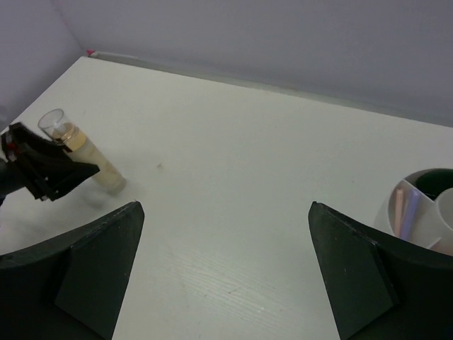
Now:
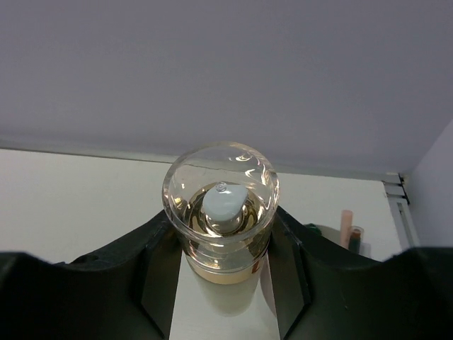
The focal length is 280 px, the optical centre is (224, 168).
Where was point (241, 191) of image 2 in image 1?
moved
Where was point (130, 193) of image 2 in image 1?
[256, 118]
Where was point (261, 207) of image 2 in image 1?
moved
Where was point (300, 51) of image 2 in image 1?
out of view
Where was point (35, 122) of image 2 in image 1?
[179, 46]
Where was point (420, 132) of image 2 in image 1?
out of view
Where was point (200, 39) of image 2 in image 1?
out of view
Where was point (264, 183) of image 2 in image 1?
moved
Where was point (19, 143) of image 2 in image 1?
[163, 65]
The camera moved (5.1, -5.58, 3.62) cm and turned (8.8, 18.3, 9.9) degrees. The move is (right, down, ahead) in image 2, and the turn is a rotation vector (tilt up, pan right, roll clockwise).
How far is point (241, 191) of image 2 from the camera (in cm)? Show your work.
Same point in image 1: it moved, so can't triangulate
Depth by eye ≈ 10.8 cm
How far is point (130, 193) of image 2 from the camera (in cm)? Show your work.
Same point in image 1: (256, 118)
Lens distortion: small
With the camera's turn undone = (256, 118) rotated by (-8.8, -18.3, -9.9) degrees = (161, 164)
Shift in x = 161 − 130 = 31 px
Pixels from centre = 161 − 224 = -63 px
Depth = (focal length × move right − pixels from centre × move ahead) ÷ shift = (280 × 5.1 − (-63) × 3.62) ÷ 31 = (1428 − (-228.06)) ÷ 31 = 1656.06 ÷ 31 = 53.4 cm
